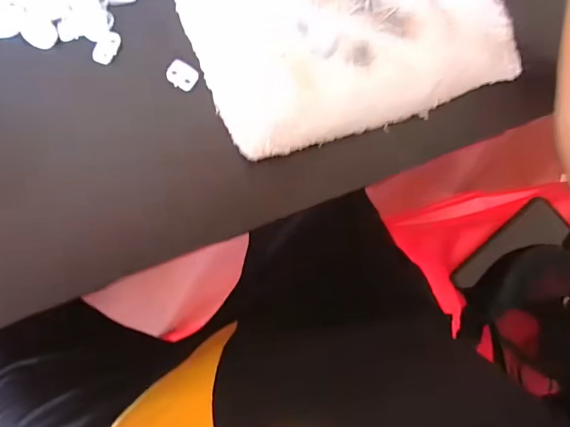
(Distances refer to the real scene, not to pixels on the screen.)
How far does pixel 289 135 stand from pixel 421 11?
118 millimetres

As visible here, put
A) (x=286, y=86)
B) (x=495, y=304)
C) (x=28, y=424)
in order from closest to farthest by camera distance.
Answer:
1. (x=286, y=86)
2. (x=28, y=424)
3. (x=495, y=304)

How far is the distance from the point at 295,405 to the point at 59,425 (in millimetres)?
224

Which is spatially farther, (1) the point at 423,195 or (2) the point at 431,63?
(1) the point at 423,195

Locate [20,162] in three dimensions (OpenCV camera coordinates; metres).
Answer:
(-0.167, -0.033, 0.283)

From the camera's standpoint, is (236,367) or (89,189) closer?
(89,189)

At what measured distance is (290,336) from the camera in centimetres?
47.6

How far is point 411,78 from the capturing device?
27.8 centimetres

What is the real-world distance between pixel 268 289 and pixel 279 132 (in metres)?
0.256

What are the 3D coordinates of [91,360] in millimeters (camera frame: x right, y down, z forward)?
(-195, 148, 452)

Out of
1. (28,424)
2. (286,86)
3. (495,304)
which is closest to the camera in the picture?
(286,86)

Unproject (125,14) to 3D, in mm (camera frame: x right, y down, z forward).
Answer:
(-103, -128, 289)

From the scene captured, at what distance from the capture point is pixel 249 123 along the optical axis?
0.269 metres

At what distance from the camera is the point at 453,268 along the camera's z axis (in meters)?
0.565

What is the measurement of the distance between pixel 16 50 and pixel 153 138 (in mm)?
98

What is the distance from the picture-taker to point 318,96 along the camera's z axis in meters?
0.274

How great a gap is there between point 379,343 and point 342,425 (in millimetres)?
87

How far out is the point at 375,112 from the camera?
281 mm

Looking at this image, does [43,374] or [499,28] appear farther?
[43,374]

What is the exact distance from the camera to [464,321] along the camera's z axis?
1.771 feet

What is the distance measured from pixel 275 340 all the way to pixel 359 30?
322mm

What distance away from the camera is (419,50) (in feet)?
0.918

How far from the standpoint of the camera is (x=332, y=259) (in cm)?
48.8
